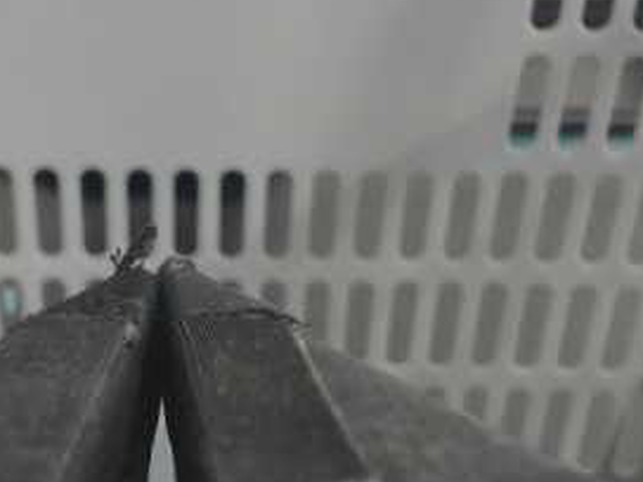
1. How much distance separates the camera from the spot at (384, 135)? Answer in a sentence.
The camera is 508 millimeters from the spot at (384, 135).
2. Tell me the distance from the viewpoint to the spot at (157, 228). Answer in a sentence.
It's roughly 512 millimeters from the lens.
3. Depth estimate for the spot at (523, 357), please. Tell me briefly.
Roughly 561 millimeters from the viewpoint.
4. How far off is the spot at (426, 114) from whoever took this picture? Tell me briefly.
Depth: 505 millimeters.
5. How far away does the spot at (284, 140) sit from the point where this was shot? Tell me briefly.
Around 505 millimeters.
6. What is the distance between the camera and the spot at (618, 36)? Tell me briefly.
Roughly 496 millimeters from the viewpoint.
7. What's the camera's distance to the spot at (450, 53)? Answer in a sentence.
The camera is 494 millimeters from the spot at (450, 53).
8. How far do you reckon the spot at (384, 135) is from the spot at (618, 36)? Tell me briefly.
Looks like 82 millimeters.
